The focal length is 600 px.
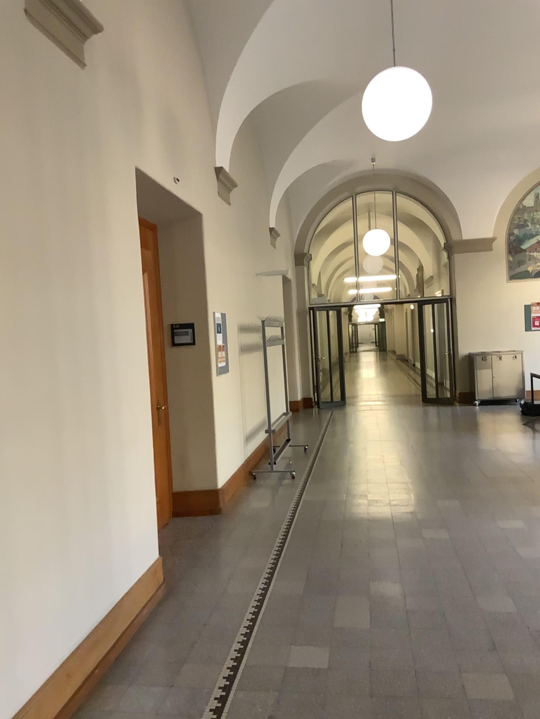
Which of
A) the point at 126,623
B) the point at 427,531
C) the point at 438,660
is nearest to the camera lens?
the point at 438,660

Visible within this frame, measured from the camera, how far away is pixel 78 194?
9.66 feet

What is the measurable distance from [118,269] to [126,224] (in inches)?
12.9

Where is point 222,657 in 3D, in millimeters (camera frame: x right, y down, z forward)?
(-228, 1497, 2932)

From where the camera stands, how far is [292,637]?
309 centimetres

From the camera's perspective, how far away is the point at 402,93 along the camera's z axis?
4.07 meters

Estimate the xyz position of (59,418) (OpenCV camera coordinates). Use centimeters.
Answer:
(-92, 29, 263)

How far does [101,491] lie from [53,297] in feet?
3.37

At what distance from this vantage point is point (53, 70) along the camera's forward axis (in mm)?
2744

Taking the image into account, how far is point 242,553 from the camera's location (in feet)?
14.2

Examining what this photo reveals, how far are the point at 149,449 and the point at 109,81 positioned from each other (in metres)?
2.20

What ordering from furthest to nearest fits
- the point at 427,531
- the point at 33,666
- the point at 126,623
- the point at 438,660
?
the point at 427,531 → the point at 126,623 → the point at 438,660 → the point at 33,666

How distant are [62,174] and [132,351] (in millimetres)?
1107

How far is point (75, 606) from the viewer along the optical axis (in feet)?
8.90

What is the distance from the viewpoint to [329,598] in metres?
3.52

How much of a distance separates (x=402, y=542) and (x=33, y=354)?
9.90 feet

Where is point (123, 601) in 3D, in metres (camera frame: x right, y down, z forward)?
(-0.77, 1.33, 3.19)

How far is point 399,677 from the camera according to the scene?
2.70 m

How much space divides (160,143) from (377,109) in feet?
5.07

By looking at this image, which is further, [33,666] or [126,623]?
[126,623]

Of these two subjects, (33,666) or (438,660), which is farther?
(438,660)

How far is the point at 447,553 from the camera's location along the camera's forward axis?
408 centimetres
